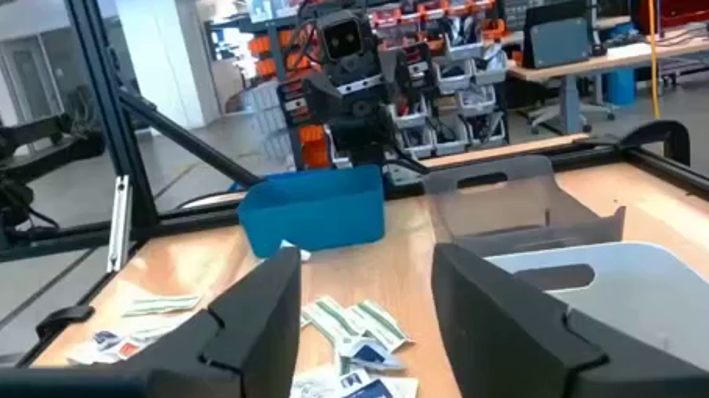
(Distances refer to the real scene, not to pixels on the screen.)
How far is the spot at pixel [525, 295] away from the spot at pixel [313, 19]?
About 57.8 cm apart.
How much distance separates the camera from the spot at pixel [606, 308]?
That's 36.8 cm.
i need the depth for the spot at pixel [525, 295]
About 8.1 cm from the camera.
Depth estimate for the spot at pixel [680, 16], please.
I'd estimate 393.1 cm.
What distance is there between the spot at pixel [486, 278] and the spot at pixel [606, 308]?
About 32.5 cm, straight-line.
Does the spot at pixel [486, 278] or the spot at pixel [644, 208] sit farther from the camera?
The spot at pixel [644, 208], I'd say.
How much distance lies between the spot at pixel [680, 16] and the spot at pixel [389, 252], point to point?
About 436.0 cm, straight-line.
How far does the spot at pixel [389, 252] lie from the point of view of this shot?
Roughly 59.9 cm from the viewpoint.
